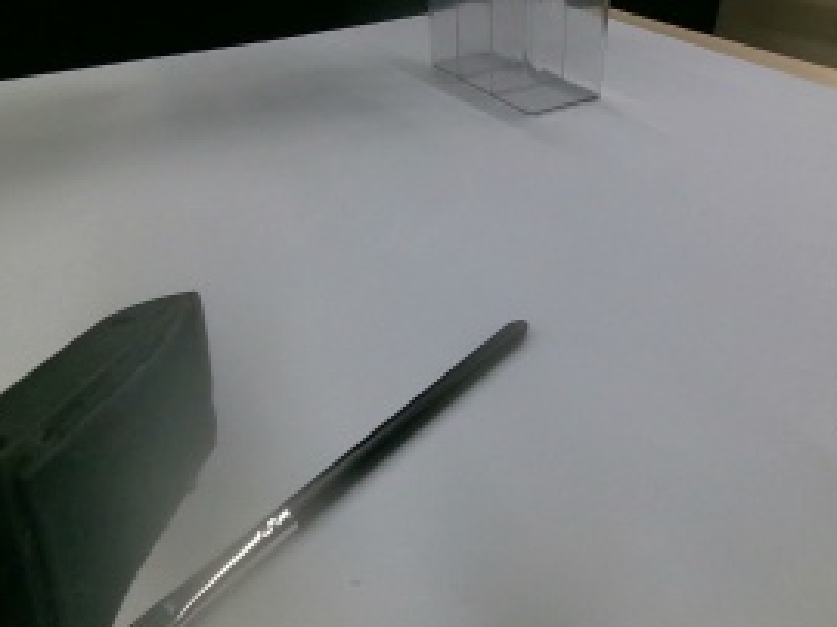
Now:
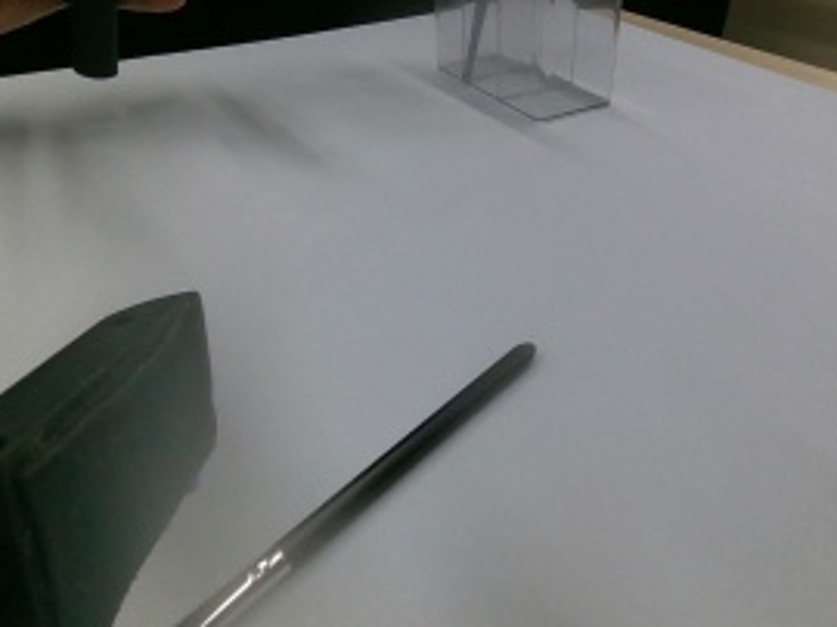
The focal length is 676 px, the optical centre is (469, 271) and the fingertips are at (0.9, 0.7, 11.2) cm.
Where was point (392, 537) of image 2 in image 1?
[390, 500]
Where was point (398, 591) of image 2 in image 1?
[396, 547]
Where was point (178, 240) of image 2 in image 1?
[177, 238]
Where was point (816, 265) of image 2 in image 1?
[807, 252]
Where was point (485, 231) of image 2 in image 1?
[478, 219]
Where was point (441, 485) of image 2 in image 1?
[436, 453]
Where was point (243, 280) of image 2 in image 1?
[240, 276]
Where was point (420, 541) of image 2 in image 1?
[416, 503]
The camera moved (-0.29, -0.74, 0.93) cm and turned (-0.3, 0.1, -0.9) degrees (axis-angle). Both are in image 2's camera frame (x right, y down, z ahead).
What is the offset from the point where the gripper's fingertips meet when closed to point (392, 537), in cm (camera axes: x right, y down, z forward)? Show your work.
In image 1: (390, 500)
Lens distortion: small
With the camera's turn undone = (390, 500) rotated by (0.3, -0.1, 0.9) degrees = (385, 495)
Shift in y = 495 - 537 = -42 px
Pixels from centre = 495 - 271 = 224 px
Depth = (focal length × move down - pixels from centre × move ahead) / shift = (676 × (-0.74) - 224 × 0.93) / (-42) = (-500.24 - 208.32) / (-42) = -708.56 / (-42) = 16.9 cm
Right of the camera = (x - centre x) × depth / focal length = (392 - 469) × 16.9 / 676 = -1.9 cm
Down from the camera = (y - centre y) × depth / focal length = (537 - 271) × 16.9 / 676 = 6.6 cm
Offset = (right, down, depth) - fingertips = (-1.9, 6.6, 16.9) - (0.9, 0.7, 11.2) = (-2.8, 5.9, 5.7) cm
Between the fingers? no
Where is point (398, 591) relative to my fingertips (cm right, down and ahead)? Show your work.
In image 1: (396, 547)
Lens distortion: small
With the camera's turn undone = (396, 547) rotated by (0.3, -0.1, 0.9) degrees = (391, 542)
Shift in y = 542 - 591 = -49 px
Pixels from centre = 542 - 271 = 271 px
Depth = (focal length × move down - pixels from centre × move ahead) / shift = (676 × (-0.74) - 271 × 0.93) / (-49) = (-500.24 - 252.03) / (-49) = -752.27 / (-49) = 15.4 cm
Right of the camera = (x - centre x) × depth / focal length = (398 - 469) × 15.4 / 676 = -1.6 cm
Down from the camera = (y - centre y) × depth / focal length = (591 - 271) × 15.4 / 676 = 7.3 cm
Offset = (right, down, depth) - fingertips = (-1.6, 7.3, 15.4) - (0.9, 0.7, 11.2) = (-2.5, 6.6, 4.2) cm
Between the fingers? no
